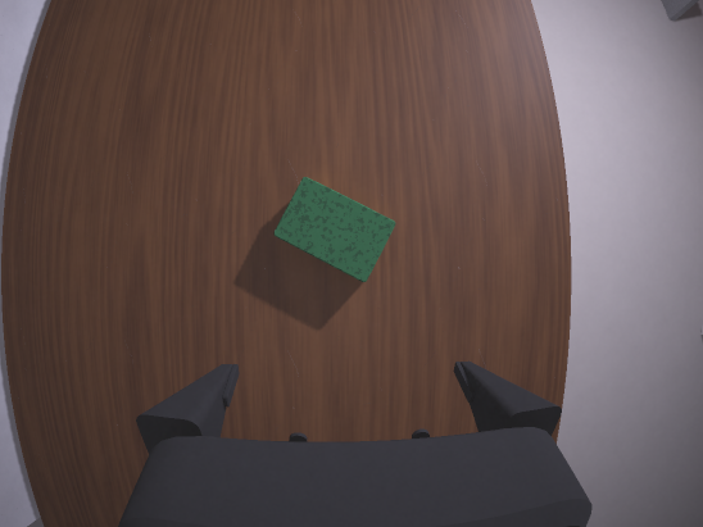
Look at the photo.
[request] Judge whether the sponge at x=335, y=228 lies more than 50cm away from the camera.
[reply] no
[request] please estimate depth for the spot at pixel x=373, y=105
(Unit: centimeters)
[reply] 36.5cm
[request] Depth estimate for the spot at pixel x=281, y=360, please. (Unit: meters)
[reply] 0.363m
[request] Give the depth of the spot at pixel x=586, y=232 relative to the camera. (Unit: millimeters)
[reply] 1230mm
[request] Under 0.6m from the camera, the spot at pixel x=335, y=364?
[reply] yes
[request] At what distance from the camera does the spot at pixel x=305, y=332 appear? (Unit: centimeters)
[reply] 36.3cm
